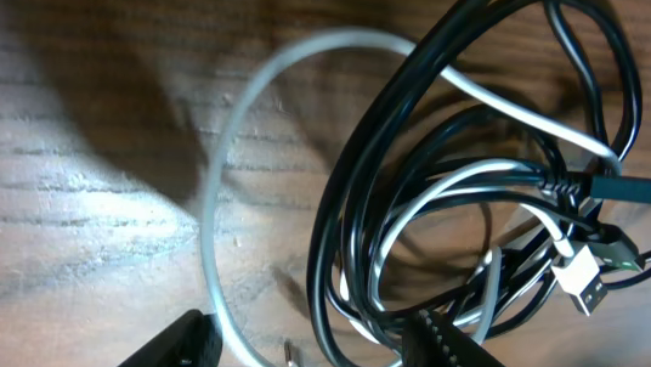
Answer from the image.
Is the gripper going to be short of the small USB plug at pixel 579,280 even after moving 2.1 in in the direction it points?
Nope.
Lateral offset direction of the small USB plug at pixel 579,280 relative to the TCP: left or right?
My answer: right.
